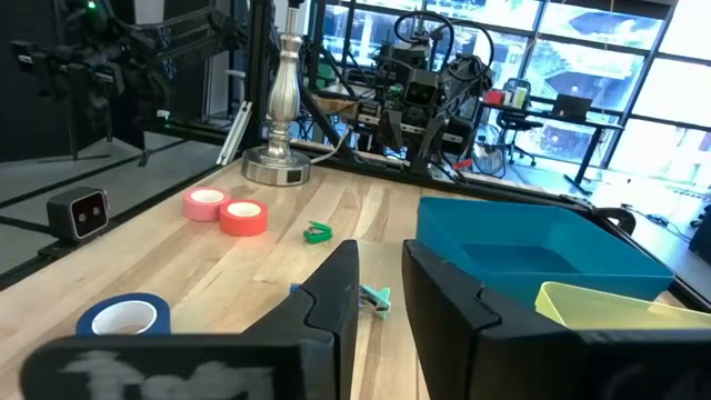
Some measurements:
Which way, left or right, should a helper shove the dark blue tape roll seen at (137,299), as seen by the camera, so the gap between it and the gripper grows?
(1) right
(2) left
Answer: 2
Sliding a ruler held flat across the picture from its top edge downward, which of the dark blue tape roll seen at (137,299) or the red tape roll seen at (242,212) does the ruler reach first?
(1) the red tape roll
(2) the dark blue tape roll
Answer: 1
